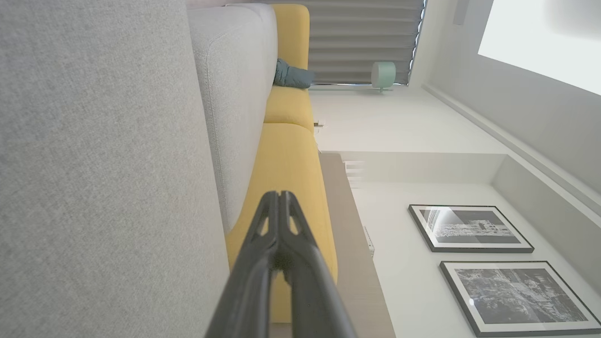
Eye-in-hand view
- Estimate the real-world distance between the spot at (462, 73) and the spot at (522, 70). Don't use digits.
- eighty-four centimetres
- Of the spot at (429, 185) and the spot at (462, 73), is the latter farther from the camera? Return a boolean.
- true
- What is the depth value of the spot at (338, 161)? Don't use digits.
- two hundred three centimetres
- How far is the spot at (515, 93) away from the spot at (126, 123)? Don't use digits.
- three hundred five centimetres
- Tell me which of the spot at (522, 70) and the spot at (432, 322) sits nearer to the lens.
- the spot at (432, 322)
